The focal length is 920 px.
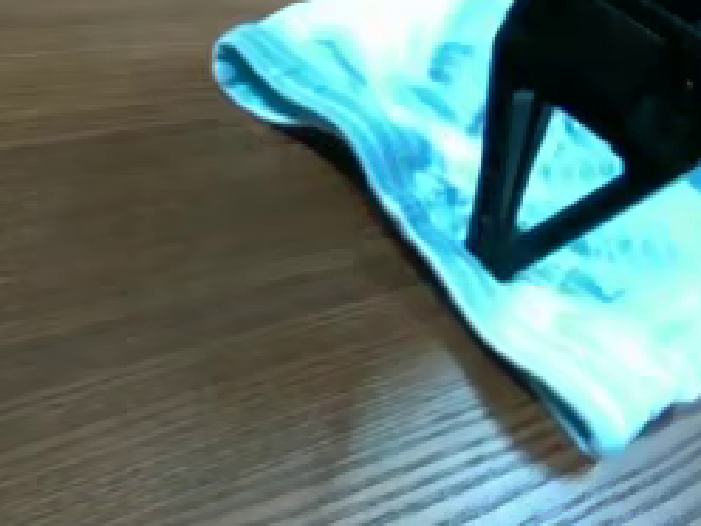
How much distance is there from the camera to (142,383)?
0.23 metres

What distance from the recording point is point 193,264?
26.1 centimetres

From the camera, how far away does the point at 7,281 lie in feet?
0.75

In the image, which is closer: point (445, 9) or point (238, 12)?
point (238, 12)

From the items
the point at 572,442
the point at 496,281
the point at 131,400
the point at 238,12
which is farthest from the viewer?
the point at 238,12

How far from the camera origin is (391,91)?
13.44 inches

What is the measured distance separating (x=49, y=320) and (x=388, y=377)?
97mm

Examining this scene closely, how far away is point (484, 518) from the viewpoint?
25.0 centimetres

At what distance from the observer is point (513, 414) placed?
0.913 feet

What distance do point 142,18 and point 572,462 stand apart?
20.6 cm

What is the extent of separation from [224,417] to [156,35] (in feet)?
0.50

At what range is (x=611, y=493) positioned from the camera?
0.28 metres

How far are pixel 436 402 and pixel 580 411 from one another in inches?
1.81

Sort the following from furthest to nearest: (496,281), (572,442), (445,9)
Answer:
(445,9), (496,281), (572,442)

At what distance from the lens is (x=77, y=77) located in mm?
289

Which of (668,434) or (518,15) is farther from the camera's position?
(668,434)

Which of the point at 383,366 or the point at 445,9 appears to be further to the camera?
the point at 445,9

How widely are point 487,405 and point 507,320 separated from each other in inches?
1.30

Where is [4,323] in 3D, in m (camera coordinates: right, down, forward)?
(-0.087, 0.015, 0.222)

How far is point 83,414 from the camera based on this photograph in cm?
21.6

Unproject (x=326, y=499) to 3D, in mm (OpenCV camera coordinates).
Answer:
(-7, 59, 232)

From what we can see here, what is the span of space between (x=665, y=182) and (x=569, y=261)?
80mm

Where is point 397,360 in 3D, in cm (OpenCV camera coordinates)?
(1.3, 2.8, 27.2)
